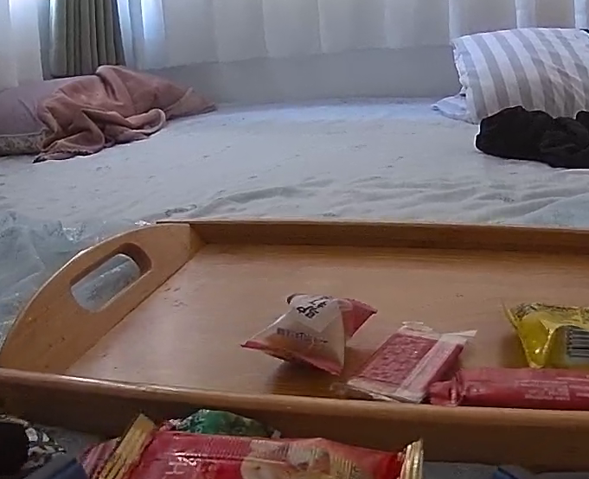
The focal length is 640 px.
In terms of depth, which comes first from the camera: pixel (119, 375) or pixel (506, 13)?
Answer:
pixel (119, 375)
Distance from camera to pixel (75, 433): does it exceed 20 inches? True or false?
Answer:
false
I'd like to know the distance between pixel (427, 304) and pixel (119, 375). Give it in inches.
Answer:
6.6
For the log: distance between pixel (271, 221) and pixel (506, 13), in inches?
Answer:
54.4
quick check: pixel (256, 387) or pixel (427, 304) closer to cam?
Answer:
pixel (256, 387)
